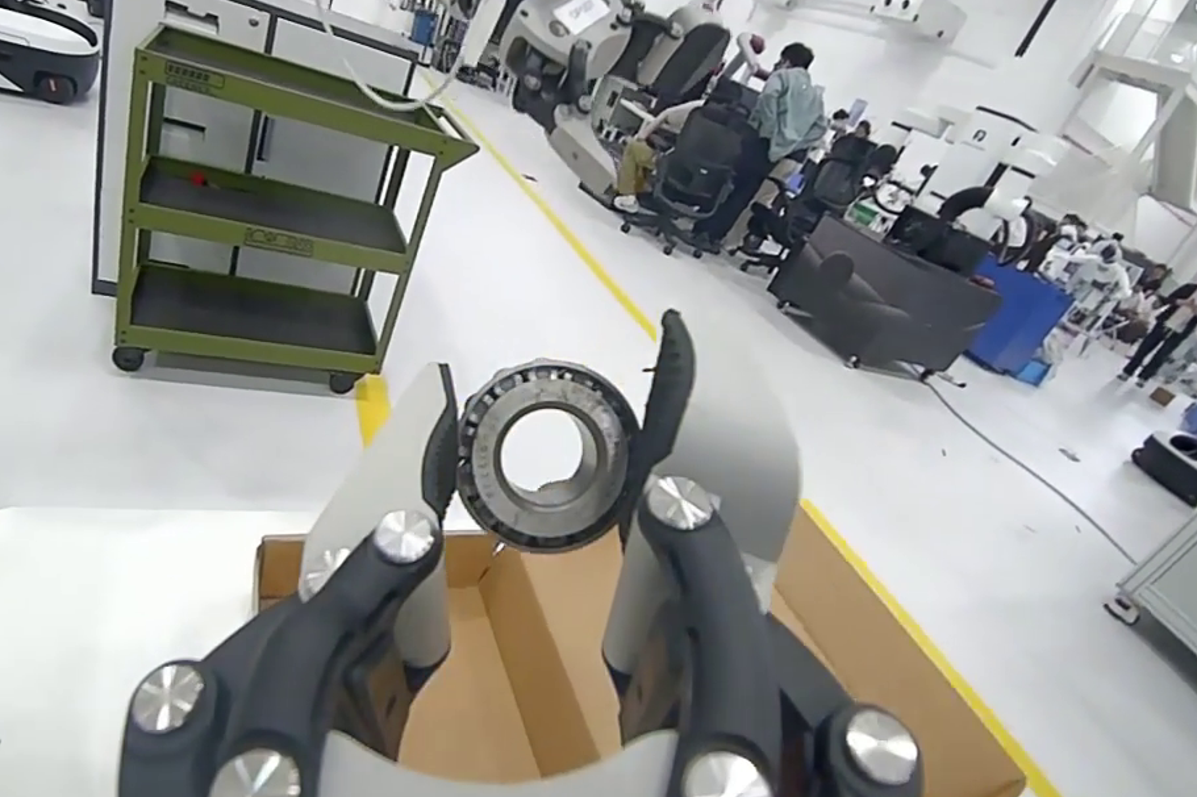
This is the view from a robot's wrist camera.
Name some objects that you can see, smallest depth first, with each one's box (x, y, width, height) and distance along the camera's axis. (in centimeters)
green tool cart: [113, 26, 364, 366], 154.3 cm
black sofa: [770, 216, 231, 160], 327.5 cm
black office chair: [621, 107, 121, 151], 373.6 cm
black office chair: [739, 158, 121, 114], 401.4 cm
white humanoid robot: [1062, 239, 69, 91], 462.6 cm

